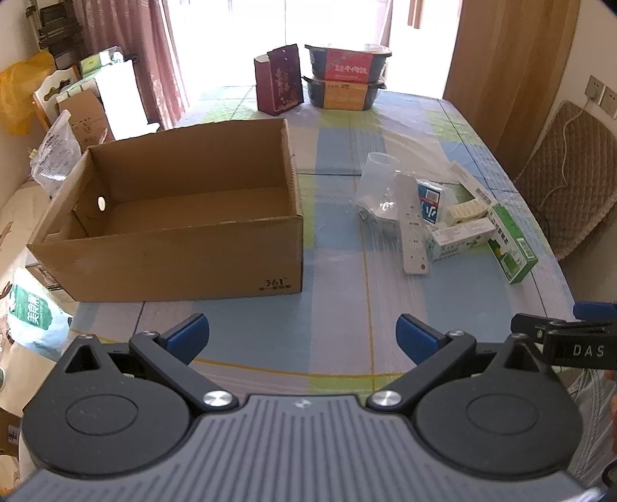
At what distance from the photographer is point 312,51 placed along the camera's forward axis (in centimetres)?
53.5

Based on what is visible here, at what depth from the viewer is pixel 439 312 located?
327 millimetres

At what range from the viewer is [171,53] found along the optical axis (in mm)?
1230

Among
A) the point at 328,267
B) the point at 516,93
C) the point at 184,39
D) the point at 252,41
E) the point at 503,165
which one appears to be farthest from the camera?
the point at 252,41

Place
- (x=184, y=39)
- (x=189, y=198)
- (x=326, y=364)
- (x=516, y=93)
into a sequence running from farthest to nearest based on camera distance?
(x=184, y=39), (x=516, y=93), (x=189, y=198), (x=326, y=364)

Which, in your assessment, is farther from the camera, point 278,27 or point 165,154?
point 278,27

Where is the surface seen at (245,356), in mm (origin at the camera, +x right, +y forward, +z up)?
(-62, 293, -120)

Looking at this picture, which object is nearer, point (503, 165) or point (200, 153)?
point (200, 153)

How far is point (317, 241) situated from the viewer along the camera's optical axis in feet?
1.308

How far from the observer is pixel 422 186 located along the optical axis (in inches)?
15.29

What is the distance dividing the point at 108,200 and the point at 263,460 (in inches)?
20.54

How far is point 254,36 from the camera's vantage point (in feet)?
4.823

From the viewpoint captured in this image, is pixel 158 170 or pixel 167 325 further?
pixel 158 170

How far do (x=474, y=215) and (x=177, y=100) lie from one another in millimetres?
1677

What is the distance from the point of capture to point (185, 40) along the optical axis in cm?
133.0

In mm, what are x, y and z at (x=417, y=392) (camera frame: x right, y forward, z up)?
(29, 61, -37)

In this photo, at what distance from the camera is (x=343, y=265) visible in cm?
37.3

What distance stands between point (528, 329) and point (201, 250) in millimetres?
287

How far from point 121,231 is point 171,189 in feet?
0.361

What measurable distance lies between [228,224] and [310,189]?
0.251 m

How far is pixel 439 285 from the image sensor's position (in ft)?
1.156

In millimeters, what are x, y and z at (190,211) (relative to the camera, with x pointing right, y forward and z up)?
(-178, 429, 56)

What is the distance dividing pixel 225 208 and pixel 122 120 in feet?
3.449
